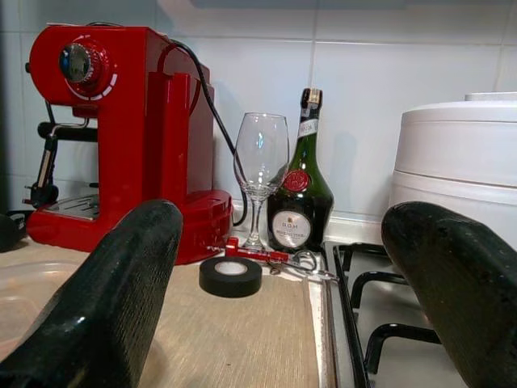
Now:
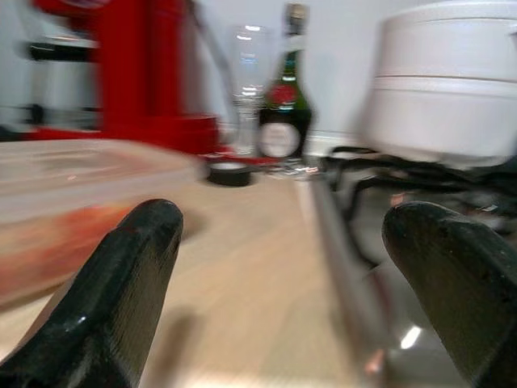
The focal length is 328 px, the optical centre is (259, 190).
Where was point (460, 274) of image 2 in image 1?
on the gripper
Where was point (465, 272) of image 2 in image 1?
on the gripper
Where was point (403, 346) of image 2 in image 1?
out of view
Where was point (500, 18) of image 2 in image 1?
out of view
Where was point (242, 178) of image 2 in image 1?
[245, 288]
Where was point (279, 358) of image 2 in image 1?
out of view
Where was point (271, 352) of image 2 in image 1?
out of view
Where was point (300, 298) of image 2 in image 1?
out of view
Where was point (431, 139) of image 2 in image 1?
hidden
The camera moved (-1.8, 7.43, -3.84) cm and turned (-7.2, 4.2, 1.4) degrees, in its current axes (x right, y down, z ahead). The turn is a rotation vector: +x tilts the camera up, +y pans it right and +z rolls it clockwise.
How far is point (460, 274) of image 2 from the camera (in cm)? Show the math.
In image 1: it moves with the camera, so can't triangulate
Estimated depth ≈ 7.0 cm
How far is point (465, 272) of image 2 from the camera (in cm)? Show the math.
In image 1: it moves with the camera, so can't triangulate
Estimated depth ≈ 6.8 cm
